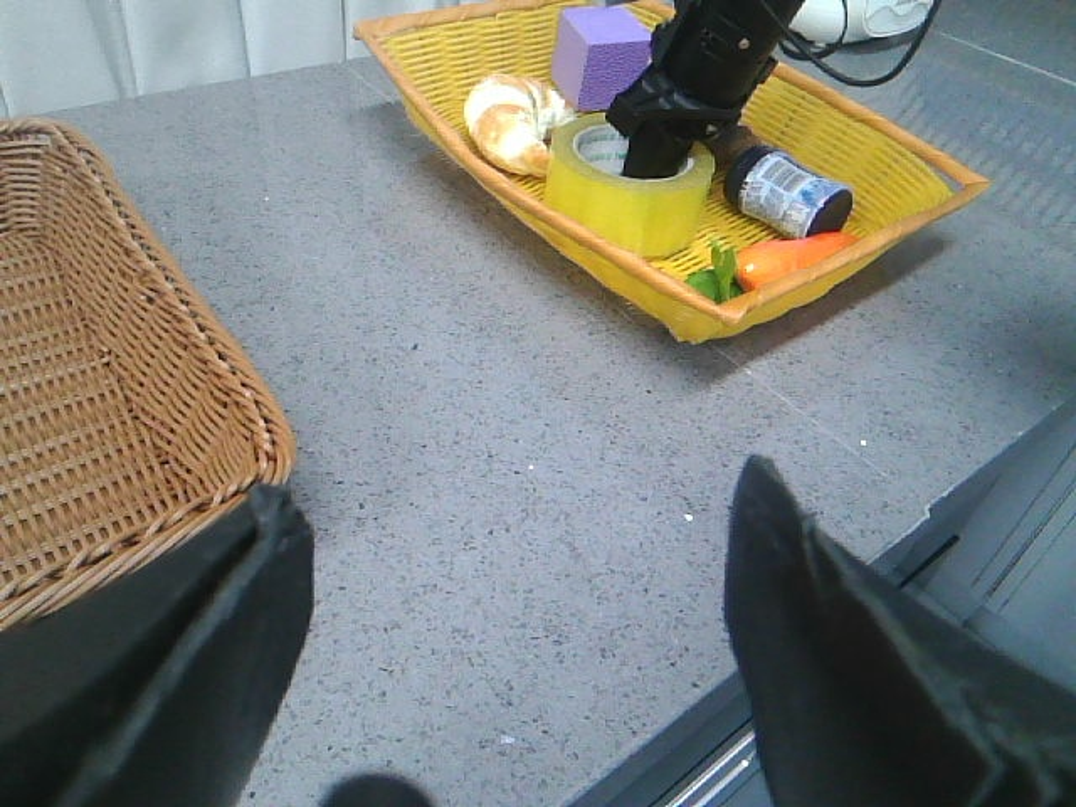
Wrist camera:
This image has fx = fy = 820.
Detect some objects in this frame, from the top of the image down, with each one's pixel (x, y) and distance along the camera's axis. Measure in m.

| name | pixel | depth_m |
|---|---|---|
| bread roll | [510, 120] | 0.583 |
| dark bottle | [764, 182] | 0.570 |
| yellow tray | [901, 184] | 0.594 |
| orange toy carrot | [759, 264] | 0.487 |
| brown wicker basket | [131, 421] | 0.394 |

